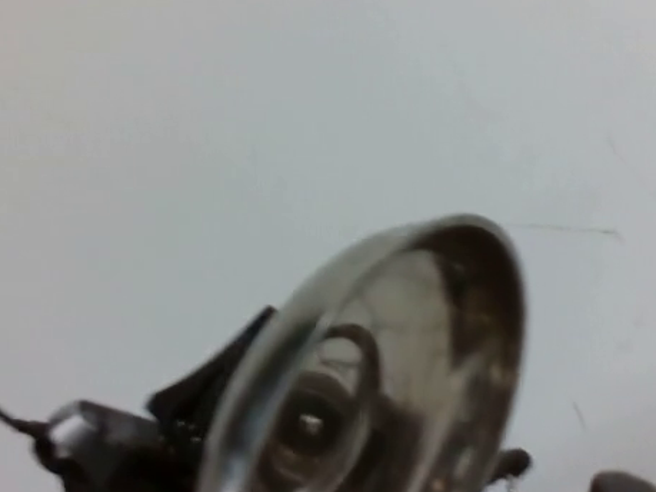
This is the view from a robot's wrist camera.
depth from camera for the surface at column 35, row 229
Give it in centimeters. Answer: 60.4 centimeters
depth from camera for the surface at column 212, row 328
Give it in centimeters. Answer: 61.0 centimeters
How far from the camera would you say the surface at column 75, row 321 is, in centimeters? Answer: 62.1 centimeters
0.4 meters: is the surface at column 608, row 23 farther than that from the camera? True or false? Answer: true
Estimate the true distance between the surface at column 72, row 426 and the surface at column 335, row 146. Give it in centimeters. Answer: 30.0 centimeters
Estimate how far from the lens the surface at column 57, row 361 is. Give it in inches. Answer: 24.9 inches
